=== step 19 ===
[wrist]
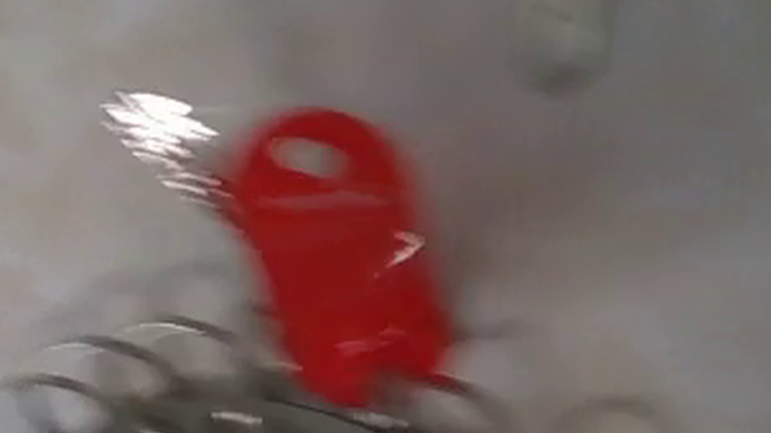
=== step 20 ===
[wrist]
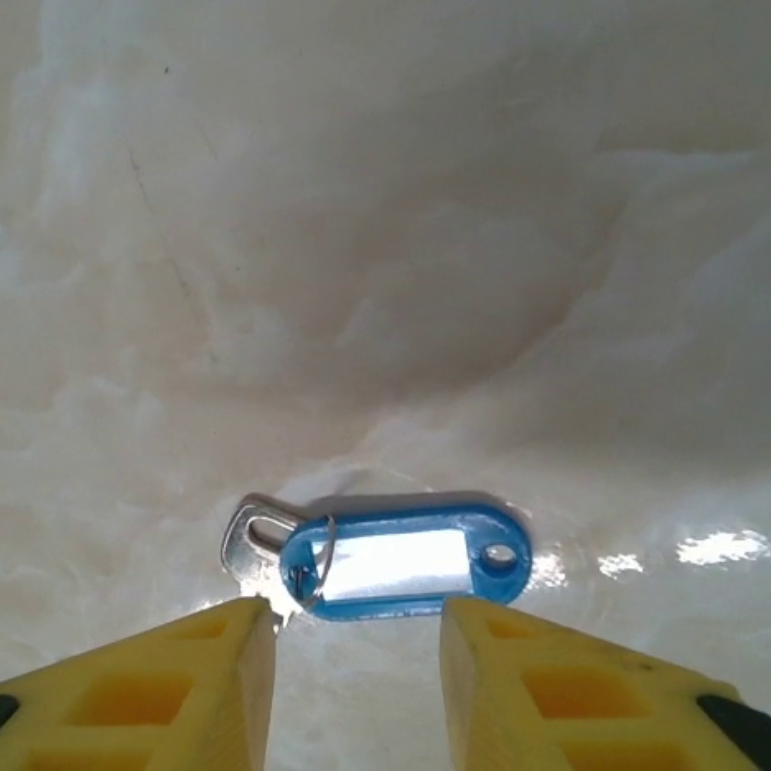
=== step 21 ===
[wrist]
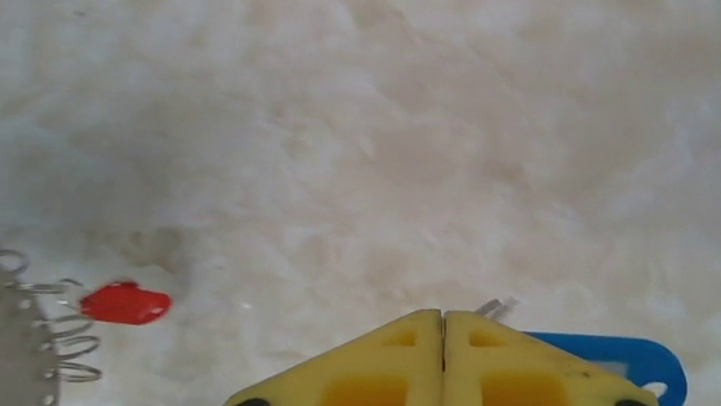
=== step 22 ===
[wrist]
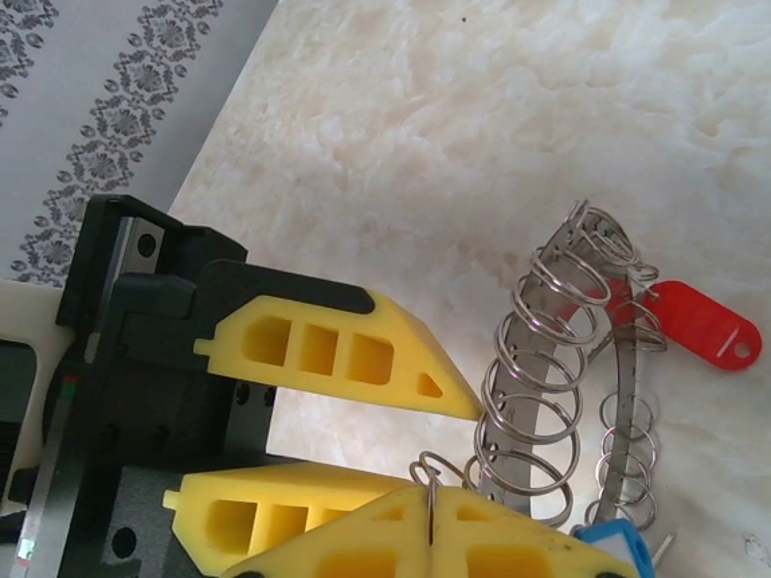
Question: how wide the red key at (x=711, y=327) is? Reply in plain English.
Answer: For the red key at (x=711, y=327), the width is 22 millimetres.

